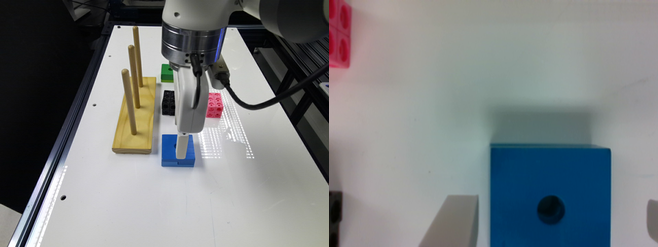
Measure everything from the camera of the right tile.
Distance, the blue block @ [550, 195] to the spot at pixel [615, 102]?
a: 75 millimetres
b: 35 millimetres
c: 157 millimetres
a: 75 millimetres
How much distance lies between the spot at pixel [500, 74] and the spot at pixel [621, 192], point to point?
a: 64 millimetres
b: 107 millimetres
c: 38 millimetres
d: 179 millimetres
b: 107 millimetres
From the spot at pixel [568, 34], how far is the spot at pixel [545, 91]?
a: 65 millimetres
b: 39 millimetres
b: 39 millimetres
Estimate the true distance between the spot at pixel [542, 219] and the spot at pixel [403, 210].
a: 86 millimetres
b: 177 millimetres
a: 86 millimetres
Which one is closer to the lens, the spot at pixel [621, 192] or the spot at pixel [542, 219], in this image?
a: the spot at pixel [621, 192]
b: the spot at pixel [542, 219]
b: the spot at pixel [542, 219]
